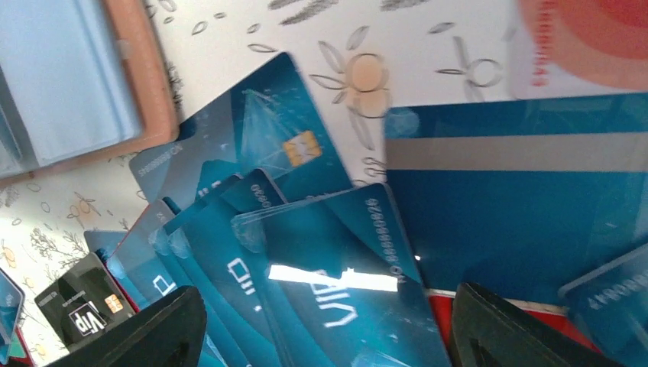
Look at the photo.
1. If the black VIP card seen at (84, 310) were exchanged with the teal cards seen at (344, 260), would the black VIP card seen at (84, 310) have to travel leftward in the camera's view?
no
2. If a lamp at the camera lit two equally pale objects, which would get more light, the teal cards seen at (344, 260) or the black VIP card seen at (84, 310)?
the teal cards
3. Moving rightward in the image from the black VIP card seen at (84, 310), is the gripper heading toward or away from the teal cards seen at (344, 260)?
toward
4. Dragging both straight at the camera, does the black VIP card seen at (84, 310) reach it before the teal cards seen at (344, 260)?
no
